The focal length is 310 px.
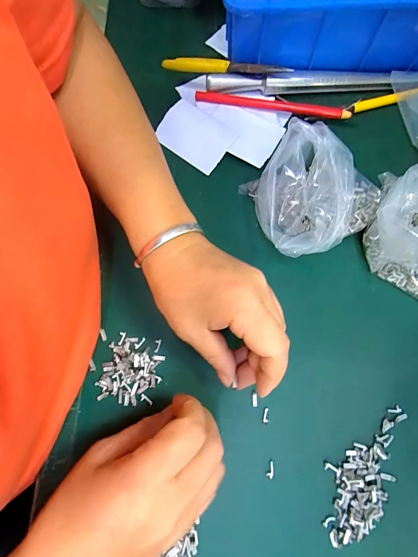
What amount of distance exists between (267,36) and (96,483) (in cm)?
37.0

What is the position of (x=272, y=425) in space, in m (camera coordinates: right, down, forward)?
(0.051, 0.115, 0.253)

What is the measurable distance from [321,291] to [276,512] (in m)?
0.174

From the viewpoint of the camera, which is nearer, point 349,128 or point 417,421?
point 417,421

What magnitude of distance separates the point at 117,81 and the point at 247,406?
0.273m

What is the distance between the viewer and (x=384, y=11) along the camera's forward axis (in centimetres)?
24.7

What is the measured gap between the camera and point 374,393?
257 mm

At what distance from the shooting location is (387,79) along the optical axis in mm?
303

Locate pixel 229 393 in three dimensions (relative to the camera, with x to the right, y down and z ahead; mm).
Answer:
(17, 93, 262)

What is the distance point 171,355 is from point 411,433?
0.201 metres

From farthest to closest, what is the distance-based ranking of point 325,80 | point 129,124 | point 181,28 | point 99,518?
1. point 181,28
2. point 325,80
3. point 129,124
4. point 99,518

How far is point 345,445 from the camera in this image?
249 mm

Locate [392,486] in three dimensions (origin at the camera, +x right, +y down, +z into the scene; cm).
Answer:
(14.0, 15.7, 24.1)

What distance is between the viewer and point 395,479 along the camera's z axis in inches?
9.53

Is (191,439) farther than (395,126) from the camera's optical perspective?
No

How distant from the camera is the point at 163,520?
0.571 ft

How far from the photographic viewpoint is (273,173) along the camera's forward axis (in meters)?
0.263

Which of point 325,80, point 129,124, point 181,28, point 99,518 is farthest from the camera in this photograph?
point 181,28

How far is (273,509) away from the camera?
24.4 centimetres

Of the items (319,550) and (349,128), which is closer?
(319,550)

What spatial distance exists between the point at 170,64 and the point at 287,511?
40.8 centimetres

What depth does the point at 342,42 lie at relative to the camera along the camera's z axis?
28.4cm

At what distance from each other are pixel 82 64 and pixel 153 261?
0.149 meters
